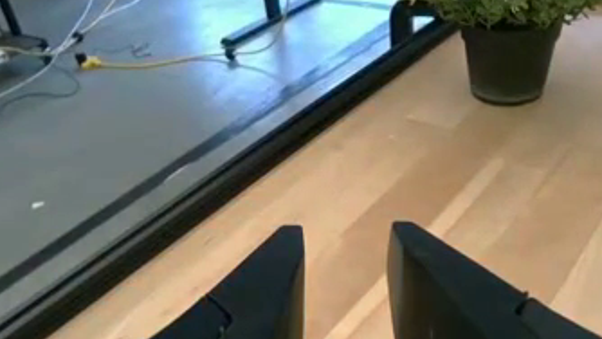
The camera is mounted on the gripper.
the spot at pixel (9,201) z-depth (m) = 2.136
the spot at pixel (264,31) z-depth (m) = 3.157
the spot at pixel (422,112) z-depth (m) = 0.553
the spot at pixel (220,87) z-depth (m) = 2.662
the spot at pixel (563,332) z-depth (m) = 0.067
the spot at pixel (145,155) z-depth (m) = 2.265
